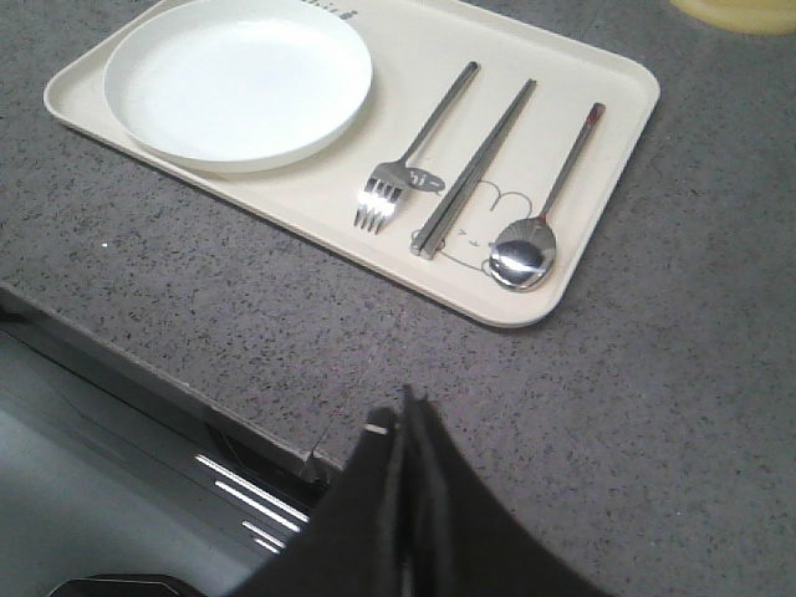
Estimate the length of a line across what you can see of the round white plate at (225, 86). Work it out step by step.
Actual size ≈ 18.4 cm
Edges: (105, 85), (370, 85)
Apparent size = 370 − 105 = 265 px
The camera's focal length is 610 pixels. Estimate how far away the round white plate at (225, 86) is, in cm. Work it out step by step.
Depth = focal length × actual size ÷ apparent size = 610 × 18.4 ÷ 265 = 42.4 cm
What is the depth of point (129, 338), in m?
0.332
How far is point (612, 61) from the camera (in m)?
0.470
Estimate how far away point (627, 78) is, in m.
0.467
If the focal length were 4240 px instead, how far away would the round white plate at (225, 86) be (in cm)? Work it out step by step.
Depth = focal length × actual size ÷ apparent size = 4240 × 18.4 ÷ 265 = 294.4 cm
